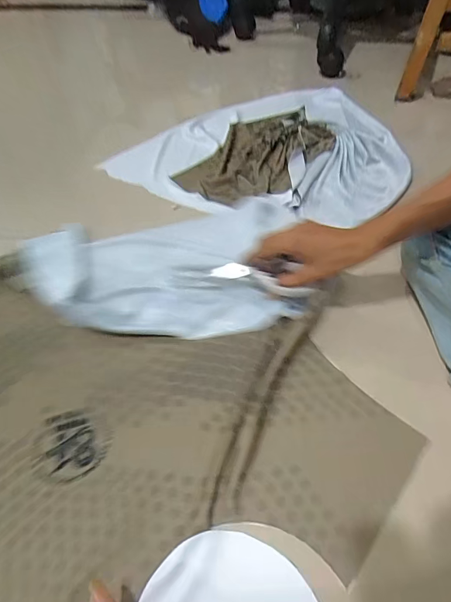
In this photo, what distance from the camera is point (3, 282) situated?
0.560 metres

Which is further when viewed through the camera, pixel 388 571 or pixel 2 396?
pixel 2 396

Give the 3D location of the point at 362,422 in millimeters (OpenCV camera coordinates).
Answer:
(150, 134, 388)

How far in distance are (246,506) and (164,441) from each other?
0.358ft

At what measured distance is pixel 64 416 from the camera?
0.416m

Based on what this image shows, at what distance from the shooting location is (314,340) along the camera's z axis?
1.524 ft

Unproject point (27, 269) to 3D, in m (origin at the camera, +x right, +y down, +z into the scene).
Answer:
(-0.292, -0.043, 0.568)

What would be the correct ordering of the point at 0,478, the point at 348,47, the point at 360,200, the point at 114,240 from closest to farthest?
1. the point at 0,478
2. the point at 114,240
3. the point at 360,200
4. the point at 348,47

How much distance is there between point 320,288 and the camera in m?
0.468

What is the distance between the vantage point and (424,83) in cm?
91.0

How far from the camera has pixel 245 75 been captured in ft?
4.031

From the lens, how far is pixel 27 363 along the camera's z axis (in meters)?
0.467

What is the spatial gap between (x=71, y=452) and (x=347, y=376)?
32.2 cm

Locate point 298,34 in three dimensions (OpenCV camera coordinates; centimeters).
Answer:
(22.4, -80.4, 122.6)

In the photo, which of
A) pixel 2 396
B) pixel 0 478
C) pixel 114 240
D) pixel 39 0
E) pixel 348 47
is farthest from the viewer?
pixel 39 0

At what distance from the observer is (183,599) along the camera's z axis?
293mm

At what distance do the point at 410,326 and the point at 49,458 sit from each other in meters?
0.458

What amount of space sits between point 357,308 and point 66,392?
381 mm

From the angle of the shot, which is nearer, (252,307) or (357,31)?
(252,307)

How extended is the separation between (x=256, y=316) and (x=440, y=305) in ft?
0.724

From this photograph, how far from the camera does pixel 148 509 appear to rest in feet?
1.123

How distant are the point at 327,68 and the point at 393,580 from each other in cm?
110.7

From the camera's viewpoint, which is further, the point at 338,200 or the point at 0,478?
the point at 338,200
